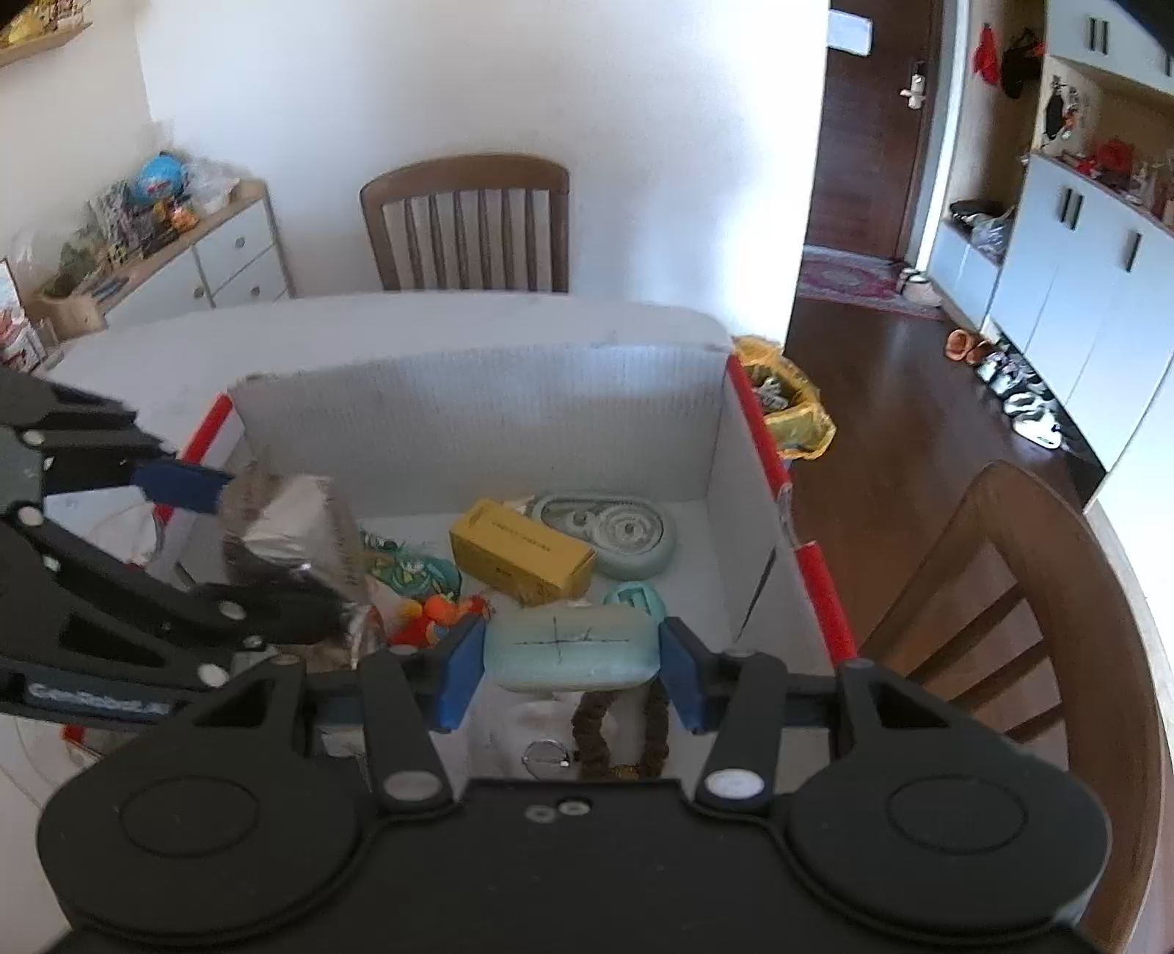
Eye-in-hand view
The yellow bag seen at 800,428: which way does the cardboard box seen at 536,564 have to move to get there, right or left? right
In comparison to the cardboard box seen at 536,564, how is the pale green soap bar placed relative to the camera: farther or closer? closer
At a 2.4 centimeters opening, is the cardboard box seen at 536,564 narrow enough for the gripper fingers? no
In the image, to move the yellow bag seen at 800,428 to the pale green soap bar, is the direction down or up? down
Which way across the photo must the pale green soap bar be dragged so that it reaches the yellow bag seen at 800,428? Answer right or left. right
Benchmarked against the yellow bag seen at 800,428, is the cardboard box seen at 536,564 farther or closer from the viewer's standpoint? closer
